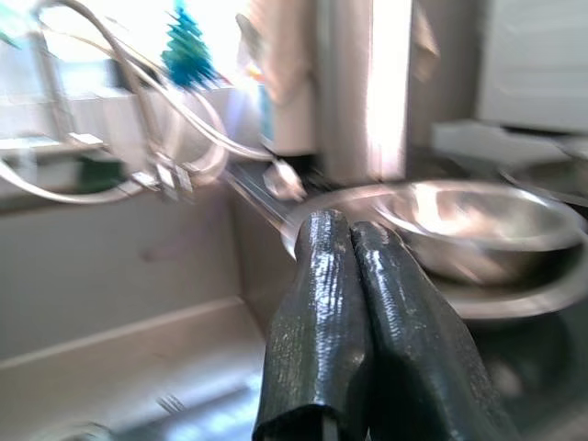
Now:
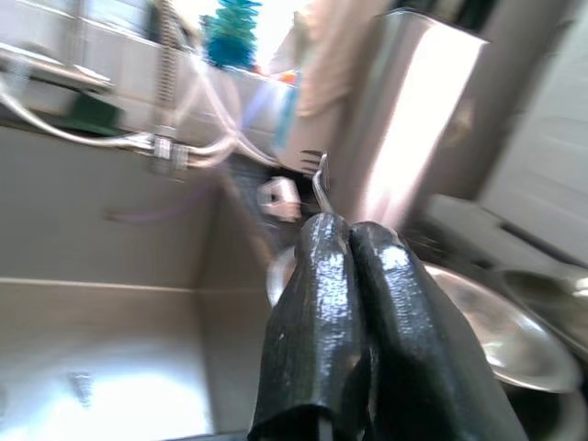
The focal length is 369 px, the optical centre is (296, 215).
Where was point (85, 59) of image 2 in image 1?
[76, 129]
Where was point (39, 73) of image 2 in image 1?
[44, 158]
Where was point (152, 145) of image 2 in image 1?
[155, 181]
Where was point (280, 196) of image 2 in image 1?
[283, 182]
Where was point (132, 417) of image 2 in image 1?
[226, 418]
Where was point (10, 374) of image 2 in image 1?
[114, 414]
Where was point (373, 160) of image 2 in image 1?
[352, 119]
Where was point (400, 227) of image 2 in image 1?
[401, 170]
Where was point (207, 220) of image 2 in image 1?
[230, 231]
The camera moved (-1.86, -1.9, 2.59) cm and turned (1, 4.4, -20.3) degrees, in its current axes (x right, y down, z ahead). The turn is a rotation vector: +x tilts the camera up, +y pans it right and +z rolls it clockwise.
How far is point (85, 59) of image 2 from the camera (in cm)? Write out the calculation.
In image 1: (76, 129)
Lens distortion: small
With the camera's turn undone = (76, 129) rotated by (-1, -4.4, 20.3) degrees = (83, 53)
Shift in y = 53 − 59 = -6 px, too small to triangulate
Estimated depth ≈ 44.7 cm
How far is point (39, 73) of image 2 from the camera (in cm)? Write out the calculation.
In image 1: (44, 158)
Lens distortion: small
With the camera's turn undone = (44, 158) rotated by (-1, -4.4, 20.3) degrees = (39, 68)
Shift in y = 68 − 73 = -5 px, too small to triangulate
Estimated depth ≈ 42.2 cm
